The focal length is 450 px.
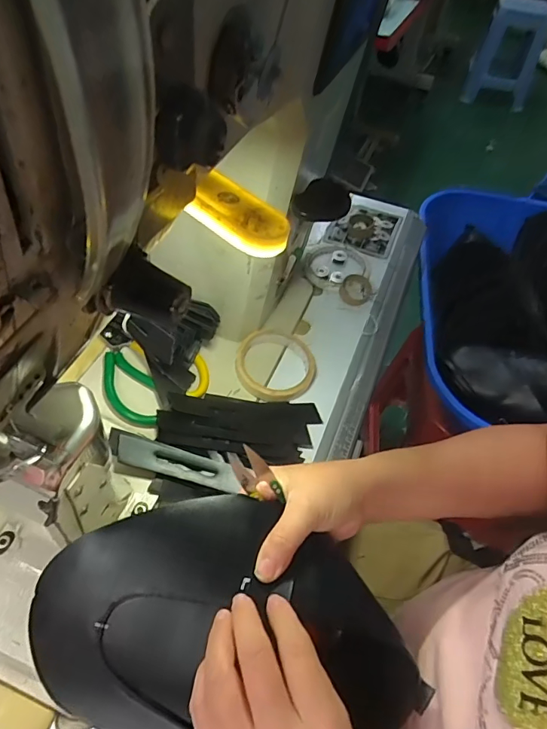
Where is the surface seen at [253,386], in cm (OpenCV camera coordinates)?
(-2.2, 2.4, 50.0)

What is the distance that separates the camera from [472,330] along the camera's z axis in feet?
2.42

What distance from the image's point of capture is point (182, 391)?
0.48 metres

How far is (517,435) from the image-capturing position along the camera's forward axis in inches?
16.17

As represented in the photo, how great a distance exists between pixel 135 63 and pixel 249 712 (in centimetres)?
26.3

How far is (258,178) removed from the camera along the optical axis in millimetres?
379

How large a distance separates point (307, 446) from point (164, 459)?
147 mm

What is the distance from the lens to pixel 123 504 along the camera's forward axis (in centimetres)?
39.6

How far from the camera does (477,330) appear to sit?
73.7 cm

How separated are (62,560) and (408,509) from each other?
25.5 cm

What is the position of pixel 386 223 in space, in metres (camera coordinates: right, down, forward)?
(0.178, -0.223, 0.718)

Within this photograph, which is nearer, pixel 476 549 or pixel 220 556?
pixel 220 556

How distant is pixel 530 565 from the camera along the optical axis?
0.28m

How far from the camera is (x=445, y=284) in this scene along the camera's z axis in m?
0.88

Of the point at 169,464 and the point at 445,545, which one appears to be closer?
the point at 169,464

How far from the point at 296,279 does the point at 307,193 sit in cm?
24.4

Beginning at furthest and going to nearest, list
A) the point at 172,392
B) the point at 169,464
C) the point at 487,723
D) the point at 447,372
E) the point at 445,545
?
the point at 447,372 → the point at 445,545 → the point at 172,392 → the point at 169,464 → the point at 487,723

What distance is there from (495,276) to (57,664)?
0.90 meters

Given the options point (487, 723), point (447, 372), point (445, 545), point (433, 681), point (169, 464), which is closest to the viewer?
point (487, 723)

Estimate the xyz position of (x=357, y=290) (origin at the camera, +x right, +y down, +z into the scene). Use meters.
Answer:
(0.115, -0.102, 0.623)

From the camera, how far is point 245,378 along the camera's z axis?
0.50 meters

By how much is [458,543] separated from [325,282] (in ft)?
1.19
